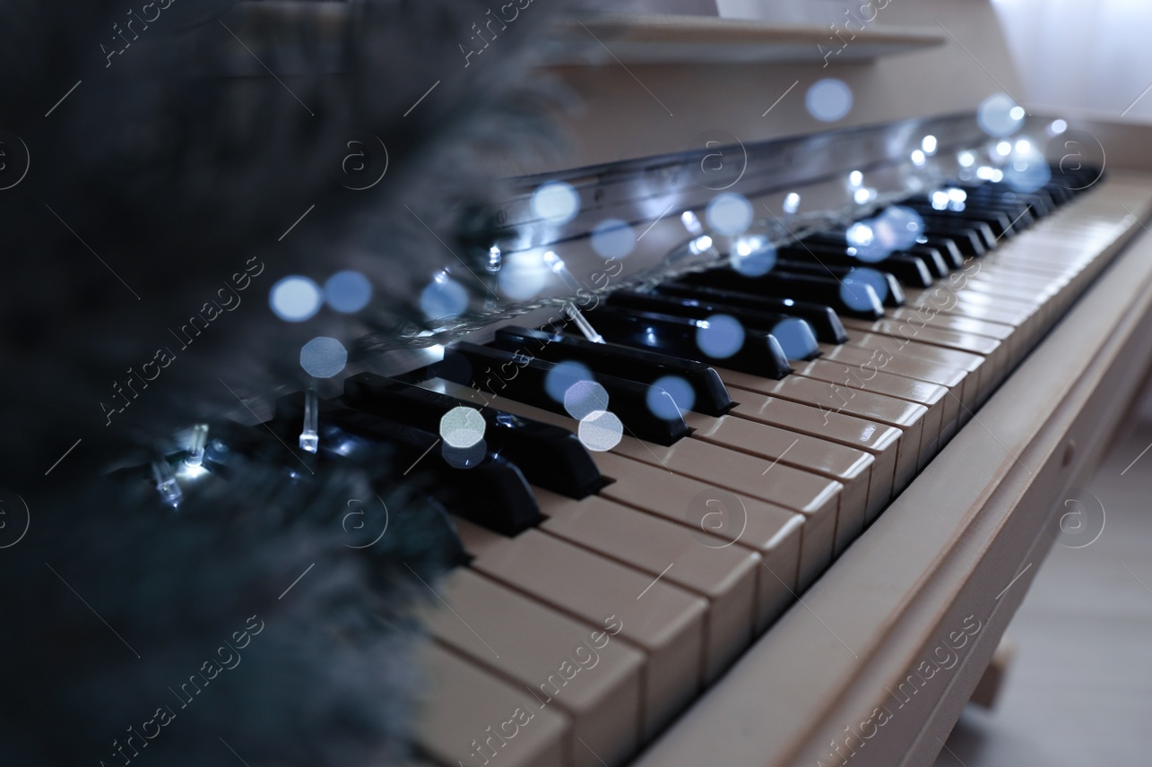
[request] need distance the black piano key @ 533,389 to the piano key @ 731,478
Reply in plain English.
[reply] The segment joining the black piano key @ 533,389 and the piano key @ 731,478 has a length of 7.3cm.
[request] In terms of distance to the camera, which is greater: the black piano key @ 533,389 or the piano key @ 731,478? Reply in plain English.
[reply] Of the black piano key @ 533,389 and the piano key @ 731,478, the one farther from the camera is the black piano key.
